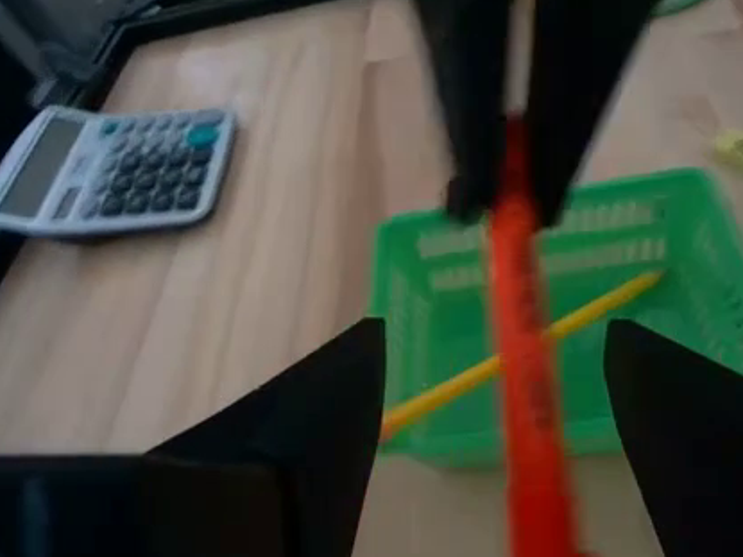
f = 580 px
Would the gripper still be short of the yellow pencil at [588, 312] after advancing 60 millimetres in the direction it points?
Yes
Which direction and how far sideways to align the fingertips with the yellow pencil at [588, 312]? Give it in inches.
2.0 inches right
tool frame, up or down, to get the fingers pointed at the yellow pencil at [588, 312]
Down
